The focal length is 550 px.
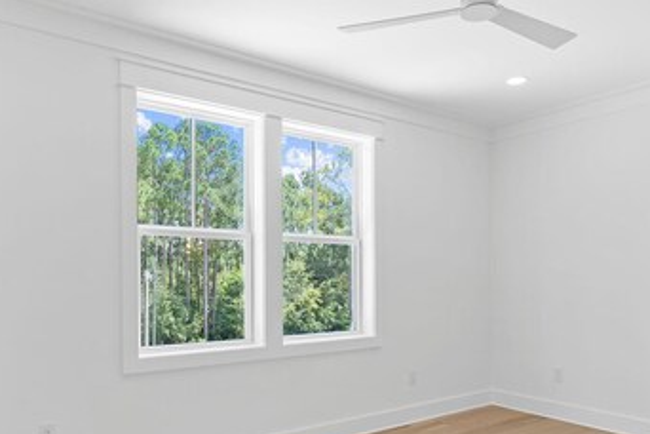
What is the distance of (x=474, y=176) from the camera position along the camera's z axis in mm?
5041

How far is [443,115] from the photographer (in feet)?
15.8

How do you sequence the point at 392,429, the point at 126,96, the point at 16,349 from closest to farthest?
the point at 16,349, the point at 126,96, the point at 392,429

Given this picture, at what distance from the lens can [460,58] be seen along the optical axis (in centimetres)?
364

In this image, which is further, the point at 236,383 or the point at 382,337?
the point at 382,337

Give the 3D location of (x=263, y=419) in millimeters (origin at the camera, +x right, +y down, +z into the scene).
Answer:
(-408, 1351, 3497)

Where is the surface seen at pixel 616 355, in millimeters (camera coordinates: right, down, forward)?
(2253, 1070, 4064)

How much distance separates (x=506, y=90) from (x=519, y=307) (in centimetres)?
187

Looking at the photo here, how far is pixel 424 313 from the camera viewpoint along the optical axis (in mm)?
4517

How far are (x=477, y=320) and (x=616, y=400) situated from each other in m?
1.31

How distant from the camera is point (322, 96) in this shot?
13.3 ft

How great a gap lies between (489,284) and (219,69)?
3064 mm

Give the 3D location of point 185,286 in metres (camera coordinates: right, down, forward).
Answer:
(-0.88, 0.45, 3.45)

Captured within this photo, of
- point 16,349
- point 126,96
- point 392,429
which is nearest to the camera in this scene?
point 16,349

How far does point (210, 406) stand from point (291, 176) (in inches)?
68.0

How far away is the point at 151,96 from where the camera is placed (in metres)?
3.38

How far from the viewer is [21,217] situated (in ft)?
9.23

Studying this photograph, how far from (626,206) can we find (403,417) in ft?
7.76

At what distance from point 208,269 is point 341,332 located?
122 centimetres

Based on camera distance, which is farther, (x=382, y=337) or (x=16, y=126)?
(x=382, y=337)

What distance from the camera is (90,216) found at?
3.01m

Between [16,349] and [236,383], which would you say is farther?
[236,383]

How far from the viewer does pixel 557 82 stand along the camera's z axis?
4076mm
